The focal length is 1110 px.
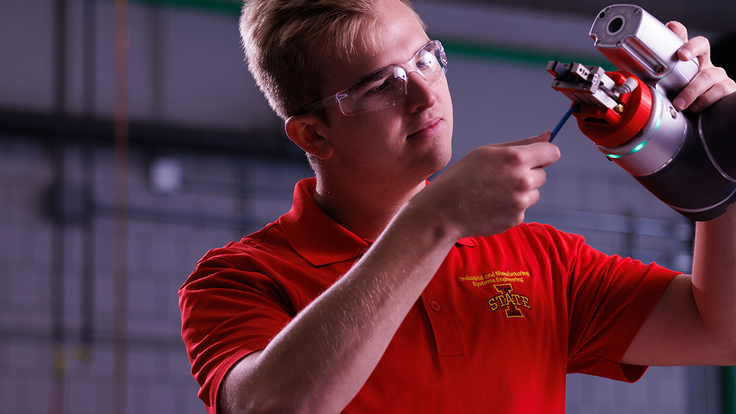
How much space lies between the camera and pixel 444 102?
1359mm

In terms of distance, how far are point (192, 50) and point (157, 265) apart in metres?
1.12

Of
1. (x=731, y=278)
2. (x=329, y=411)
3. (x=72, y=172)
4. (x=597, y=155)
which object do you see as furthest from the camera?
(x=597, y=155)

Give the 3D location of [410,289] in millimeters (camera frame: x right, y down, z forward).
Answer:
(40, 77, 1047)

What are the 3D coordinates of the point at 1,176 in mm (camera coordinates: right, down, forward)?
(-1724, -144, 5237)

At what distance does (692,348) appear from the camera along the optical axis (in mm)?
1310

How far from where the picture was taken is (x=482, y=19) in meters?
6.17

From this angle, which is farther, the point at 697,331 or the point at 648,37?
the point at 697,331

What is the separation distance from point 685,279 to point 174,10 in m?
4.67

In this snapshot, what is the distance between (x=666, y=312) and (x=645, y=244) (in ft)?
17.3

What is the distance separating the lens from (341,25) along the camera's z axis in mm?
1369

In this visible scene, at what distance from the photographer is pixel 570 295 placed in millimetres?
1401

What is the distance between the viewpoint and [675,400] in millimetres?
6369

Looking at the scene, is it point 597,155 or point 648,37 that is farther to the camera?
point 597,155

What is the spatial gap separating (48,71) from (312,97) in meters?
4.28

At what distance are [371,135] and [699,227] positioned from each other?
396 mm

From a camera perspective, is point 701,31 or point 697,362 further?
point 701,31

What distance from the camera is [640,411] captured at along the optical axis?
6295mm

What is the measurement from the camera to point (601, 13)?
1088 millimetres

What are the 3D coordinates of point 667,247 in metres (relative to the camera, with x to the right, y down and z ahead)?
(1.75, 0.24, 6.51)

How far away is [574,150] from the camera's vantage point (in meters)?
6.39

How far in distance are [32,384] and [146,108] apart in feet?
4.77

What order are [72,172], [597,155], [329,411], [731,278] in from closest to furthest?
[329,411] → [731,278] → [72,172] → [597,155]
